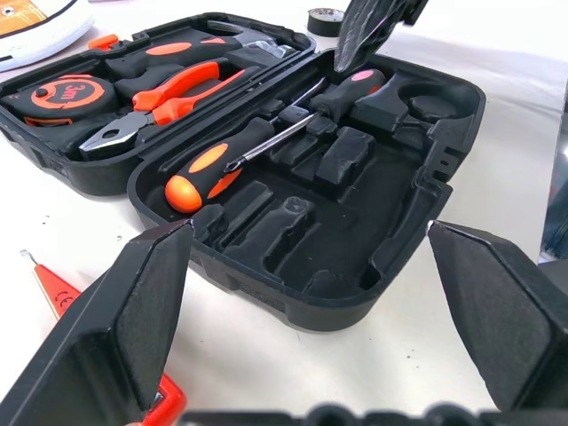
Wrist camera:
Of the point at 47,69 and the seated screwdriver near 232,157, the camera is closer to the seated screwdriver near 232,157.
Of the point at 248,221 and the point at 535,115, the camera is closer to the point at 248,221.
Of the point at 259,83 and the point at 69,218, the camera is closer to the point at 69,218.
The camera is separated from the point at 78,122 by 22.6 centimeters.
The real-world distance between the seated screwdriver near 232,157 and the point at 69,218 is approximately 10.1 centimeters.
